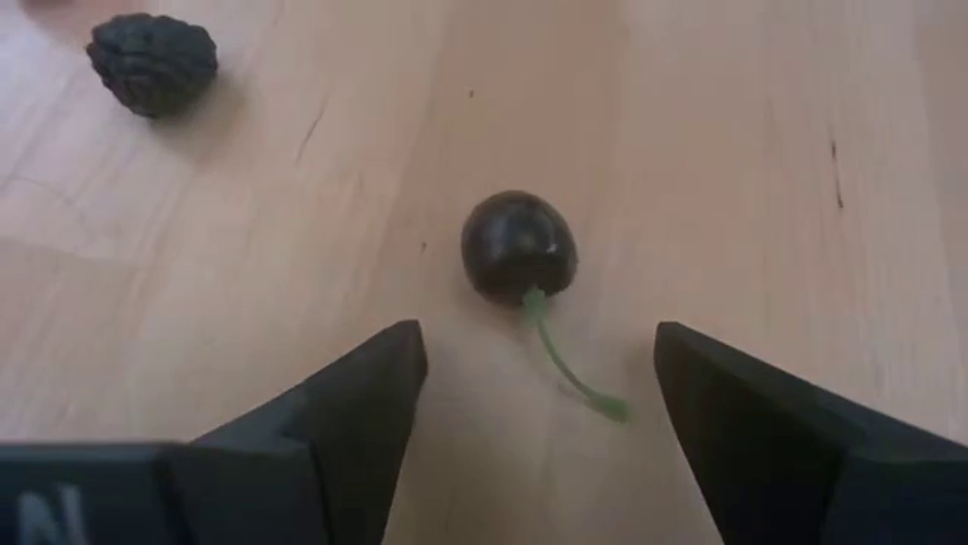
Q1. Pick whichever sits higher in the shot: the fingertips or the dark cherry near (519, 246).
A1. The dark cherry near (519, 246)

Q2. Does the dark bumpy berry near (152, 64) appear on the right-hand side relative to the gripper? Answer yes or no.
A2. No

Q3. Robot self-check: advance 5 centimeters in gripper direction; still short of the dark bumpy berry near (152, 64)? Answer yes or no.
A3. No

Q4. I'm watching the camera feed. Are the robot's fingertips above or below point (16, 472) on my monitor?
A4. Above

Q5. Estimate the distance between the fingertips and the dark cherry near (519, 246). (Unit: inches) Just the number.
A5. 1.0

